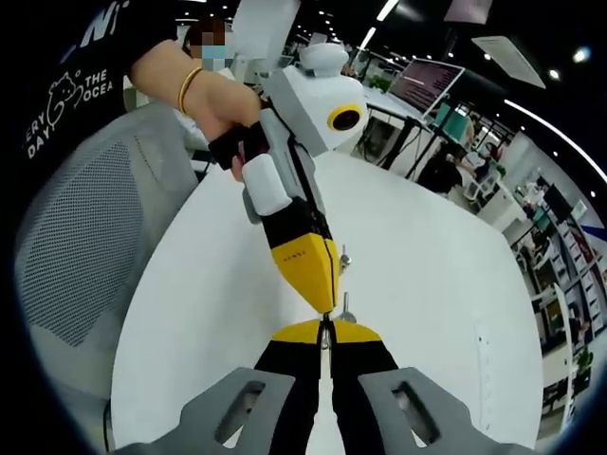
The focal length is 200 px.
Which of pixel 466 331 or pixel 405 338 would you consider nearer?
pixel 405 338

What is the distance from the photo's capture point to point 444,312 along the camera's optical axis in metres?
0.28

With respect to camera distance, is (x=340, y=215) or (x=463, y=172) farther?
(x=463, y=172)

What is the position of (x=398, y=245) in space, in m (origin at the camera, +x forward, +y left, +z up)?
(0.355, -0.155, -0.025)

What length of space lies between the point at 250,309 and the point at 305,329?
137mm

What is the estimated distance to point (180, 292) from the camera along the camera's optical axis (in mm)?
188

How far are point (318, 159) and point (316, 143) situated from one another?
1.046ft

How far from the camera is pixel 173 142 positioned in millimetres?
239

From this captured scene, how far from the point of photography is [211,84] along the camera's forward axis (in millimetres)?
113

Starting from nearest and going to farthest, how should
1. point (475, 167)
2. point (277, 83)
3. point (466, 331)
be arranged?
point (277, 83) < point (466, 331) < point (475, 167)

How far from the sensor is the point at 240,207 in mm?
297

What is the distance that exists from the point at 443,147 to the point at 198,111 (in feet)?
9.50

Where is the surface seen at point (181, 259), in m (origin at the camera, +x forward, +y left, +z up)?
(0.213, 0.171, -0.035)

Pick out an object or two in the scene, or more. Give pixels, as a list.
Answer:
- mesh chair [86,246]
- thin cotter pin [325,339]

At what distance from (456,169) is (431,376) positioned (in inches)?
95.02

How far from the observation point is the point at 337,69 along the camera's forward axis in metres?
0.11

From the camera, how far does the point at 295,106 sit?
0.368 feet

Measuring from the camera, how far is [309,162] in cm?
16.9
